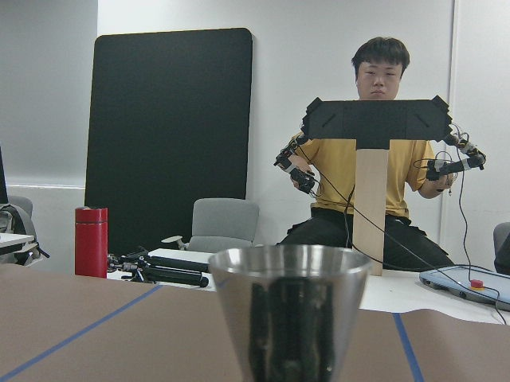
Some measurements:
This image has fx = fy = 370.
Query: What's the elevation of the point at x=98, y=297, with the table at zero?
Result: ~0.0 cm
